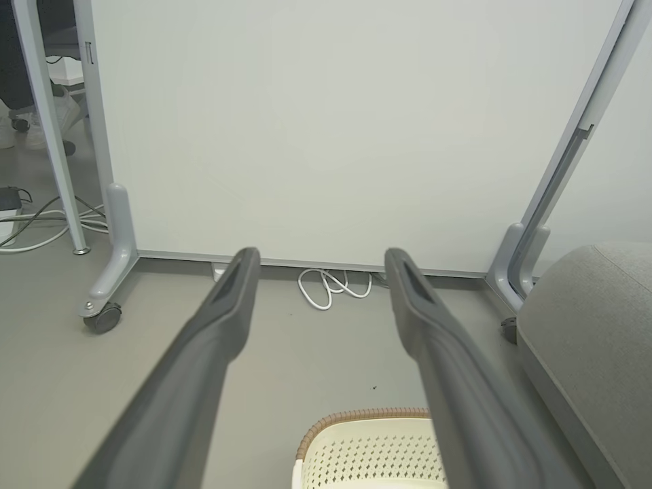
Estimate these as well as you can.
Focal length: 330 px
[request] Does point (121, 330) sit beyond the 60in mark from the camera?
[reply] No
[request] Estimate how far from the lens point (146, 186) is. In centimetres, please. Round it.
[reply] 71
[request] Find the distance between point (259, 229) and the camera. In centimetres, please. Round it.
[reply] 79
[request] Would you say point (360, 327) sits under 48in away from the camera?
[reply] Yes
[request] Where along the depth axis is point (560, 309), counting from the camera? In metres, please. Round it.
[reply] 0.58
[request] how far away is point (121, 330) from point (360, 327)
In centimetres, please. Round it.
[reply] 51
